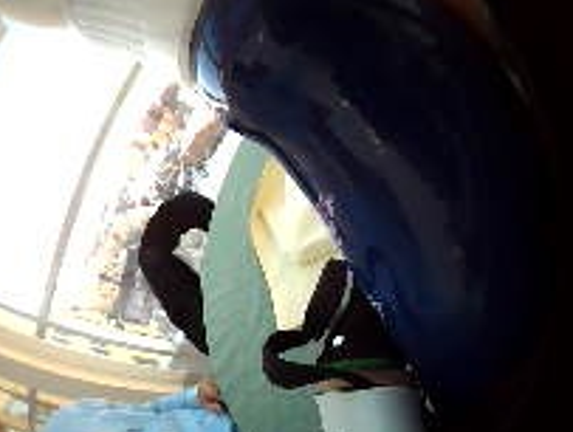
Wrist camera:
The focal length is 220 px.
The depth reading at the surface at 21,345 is fifty-three centimetres.
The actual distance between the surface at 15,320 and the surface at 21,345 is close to forty-two centimetres.
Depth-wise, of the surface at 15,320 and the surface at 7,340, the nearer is the surface at 7,340.
